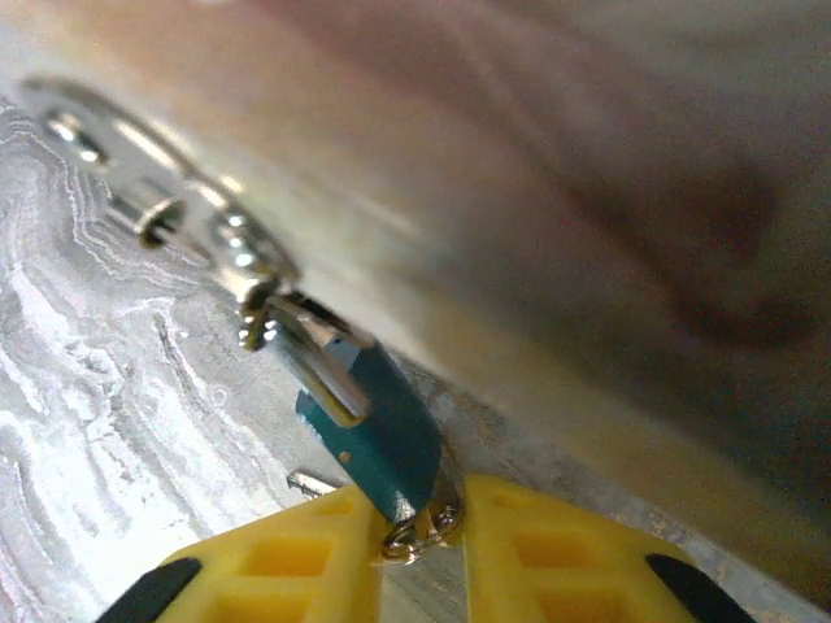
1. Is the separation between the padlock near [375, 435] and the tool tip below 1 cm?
no
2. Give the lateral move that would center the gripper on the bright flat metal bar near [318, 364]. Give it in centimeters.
1.4 cm to the left
